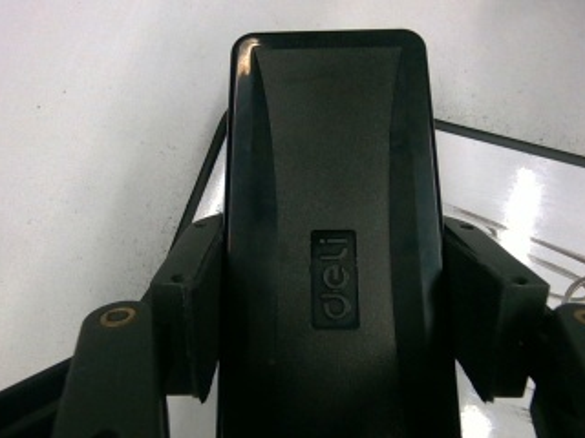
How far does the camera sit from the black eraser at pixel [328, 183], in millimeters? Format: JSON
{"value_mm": 84}
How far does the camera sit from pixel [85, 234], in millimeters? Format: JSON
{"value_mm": 132}
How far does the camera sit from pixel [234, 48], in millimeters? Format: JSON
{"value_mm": 92}
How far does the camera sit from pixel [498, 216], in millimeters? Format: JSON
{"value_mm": 116}
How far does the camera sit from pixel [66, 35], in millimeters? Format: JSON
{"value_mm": 151}
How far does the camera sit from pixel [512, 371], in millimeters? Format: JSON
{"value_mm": 66}
